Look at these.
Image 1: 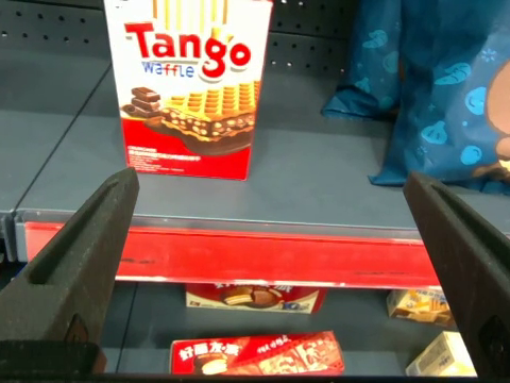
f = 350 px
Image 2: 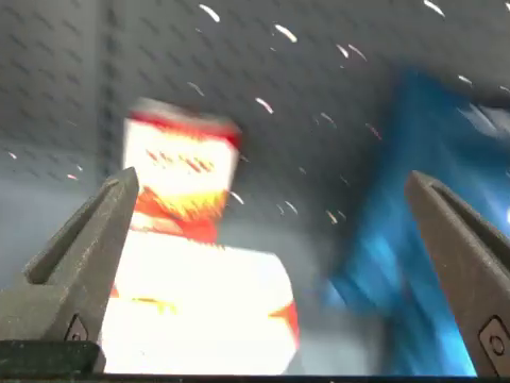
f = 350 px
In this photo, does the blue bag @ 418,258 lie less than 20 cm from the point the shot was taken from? no
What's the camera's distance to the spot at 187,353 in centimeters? The depth is 26 cm.
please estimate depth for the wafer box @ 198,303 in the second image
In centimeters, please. Its depth is about 24 cm.
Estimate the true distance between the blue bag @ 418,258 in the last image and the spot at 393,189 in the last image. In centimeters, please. My estimate is 7 cm.
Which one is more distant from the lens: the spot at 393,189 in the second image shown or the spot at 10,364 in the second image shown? The more distant is the spot at 393,189 in the second image shown.
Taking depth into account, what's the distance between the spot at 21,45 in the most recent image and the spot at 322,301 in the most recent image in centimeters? They're about 43 cm apart.
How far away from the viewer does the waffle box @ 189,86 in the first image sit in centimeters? The depth is 26 cm.
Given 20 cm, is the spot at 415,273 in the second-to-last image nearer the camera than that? no
